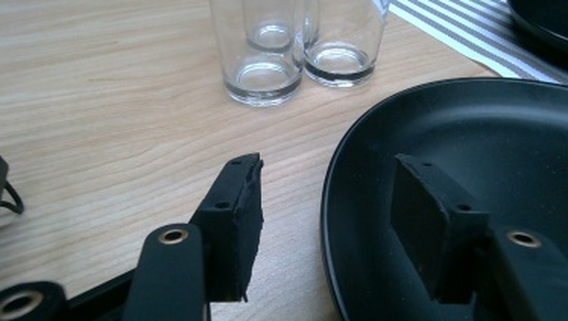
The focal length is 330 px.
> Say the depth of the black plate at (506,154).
7.0 in.
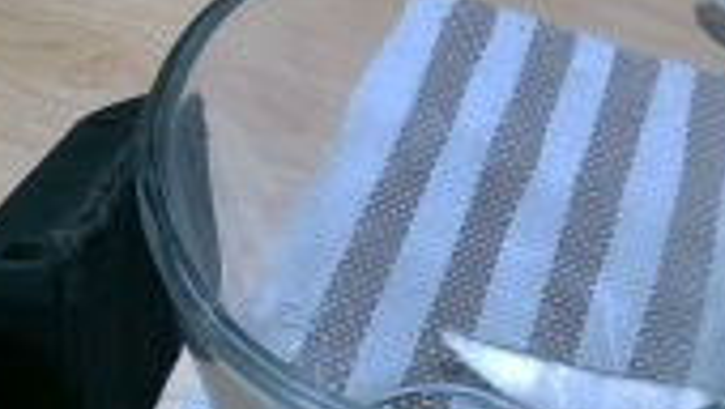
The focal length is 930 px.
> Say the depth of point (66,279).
2.7 in.
